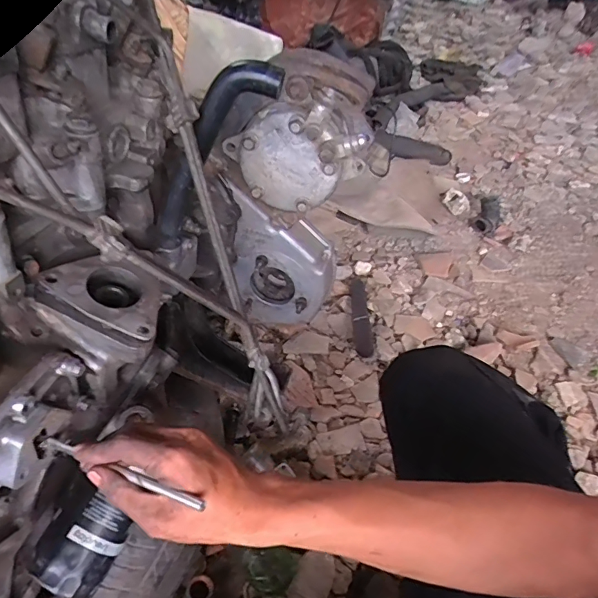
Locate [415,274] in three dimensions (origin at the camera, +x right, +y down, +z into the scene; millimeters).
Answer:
(278, -58, 1074)

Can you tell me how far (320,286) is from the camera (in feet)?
2.086

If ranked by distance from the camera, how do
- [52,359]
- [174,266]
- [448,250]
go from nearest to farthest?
1. [52,359]
2. [174,266]
3. [448,250]

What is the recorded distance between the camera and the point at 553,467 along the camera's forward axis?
48.9cm

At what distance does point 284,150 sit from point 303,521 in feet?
1.153

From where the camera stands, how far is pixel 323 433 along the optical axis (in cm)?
79.9

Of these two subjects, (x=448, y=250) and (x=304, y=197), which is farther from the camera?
(x=448, y=250)

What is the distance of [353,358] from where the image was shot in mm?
903

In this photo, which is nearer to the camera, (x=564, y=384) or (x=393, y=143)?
(x=564, y=384)

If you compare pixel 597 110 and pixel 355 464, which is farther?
pixel 597 110

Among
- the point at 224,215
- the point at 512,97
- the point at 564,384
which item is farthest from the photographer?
the point at 512,97

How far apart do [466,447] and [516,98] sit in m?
1.579

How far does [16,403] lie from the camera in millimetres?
319

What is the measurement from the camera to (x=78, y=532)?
1.328 ft

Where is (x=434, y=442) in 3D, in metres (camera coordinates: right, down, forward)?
(0.169, 0.178, 0.559)

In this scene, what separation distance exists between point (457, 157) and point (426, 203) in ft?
1.047

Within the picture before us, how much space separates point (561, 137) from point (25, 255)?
66.91 inches

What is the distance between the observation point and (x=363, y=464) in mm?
765

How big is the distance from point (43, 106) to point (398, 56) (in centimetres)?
150.3

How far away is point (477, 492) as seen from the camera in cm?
34.5

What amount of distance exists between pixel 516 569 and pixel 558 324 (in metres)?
0.782

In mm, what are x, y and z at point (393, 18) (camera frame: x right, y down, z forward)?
(340, -1012, 1623)

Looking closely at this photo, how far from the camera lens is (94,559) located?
40.8cm
